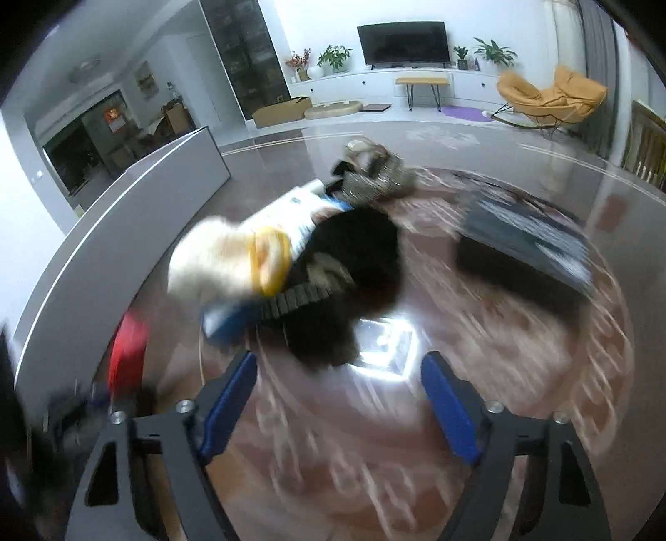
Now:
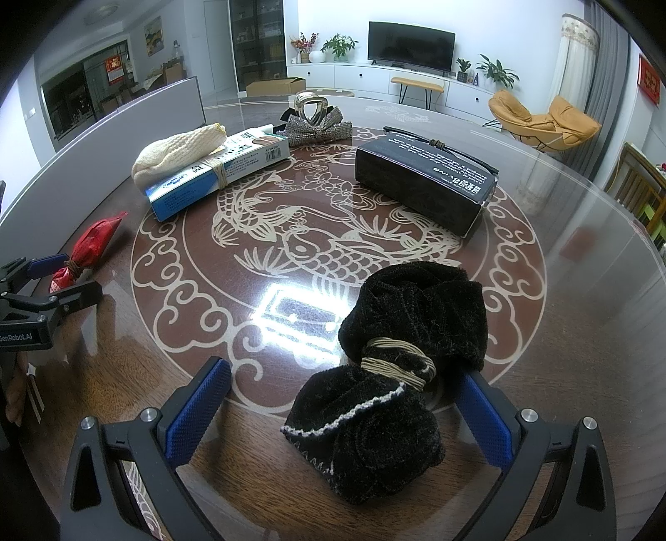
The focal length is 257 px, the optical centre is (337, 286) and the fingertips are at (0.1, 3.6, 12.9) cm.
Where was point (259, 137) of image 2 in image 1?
[317, 211]
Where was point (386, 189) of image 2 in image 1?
[485, 271]
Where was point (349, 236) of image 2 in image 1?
[467, 350]
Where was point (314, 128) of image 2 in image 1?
[377, 186]
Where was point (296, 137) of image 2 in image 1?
[360, 200]
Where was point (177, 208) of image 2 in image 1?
[246, 323]
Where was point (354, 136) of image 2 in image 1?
[419, 184]
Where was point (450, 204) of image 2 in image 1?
[559, 291]
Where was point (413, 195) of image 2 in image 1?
[519, 280]
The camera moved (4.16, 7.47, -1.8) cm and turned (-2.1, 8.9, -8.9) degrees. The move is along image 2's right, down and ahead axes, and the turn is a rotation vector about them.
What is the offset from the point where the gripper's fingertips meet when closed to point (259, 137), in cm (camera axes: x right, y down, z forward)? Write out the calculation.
Match in image 1: (317, 211)
Lens distortion: too large to triangulate
Estimated depth ≈ 22.0 cm
Right of the camera ≈ -8.0 cm
Down from the camera ≈ -15.0 cm
From the fingertips = (right, down, depth) - fingertips = (-8.0, -15.0, 22.0) - (0.1, 3.6, 12.9) = (-8.1, -18.6, 9.1) cm
Between the fingers? no
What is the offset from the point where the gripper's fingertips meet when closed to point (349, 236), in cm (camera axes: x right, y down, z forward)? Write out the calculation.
Match in image 1: (467, 350)
Lens distortion: large, but it has little effect on this depth
Corrected for the turn = (467, 350) rotated by (2.1, -8.9, 8.9) degrees = (410, 352)
Parallax in y = 352 - 236 = 116 px
Pixels from centre = 352 - 286 = 66 px
Depth = (focal length * move down - pixels from centre * move ahead) / parallax = (257 * 7.47 - 66 * (-1.8)) / 116 = (1919.79 - (-118.8)) / 116 = 2038.59 / 116 = 17.6 cm
Right of the camera = (x - centre x) * depth / focal length = (349 - 337) * 17.6 / 257 = 0.8 cm
Down from the camera = (y - centre y) * depth / focal length = (236 - 286) * 17.6 / 257 = -3.4 cm
From the fingertips = (right, down, depth) - fingertips = (0.8, -3.4, 17.6) - (0.1, 3.6, 12.9) = (0.7, -7.0, 4.7) cm
Between the fingers? no
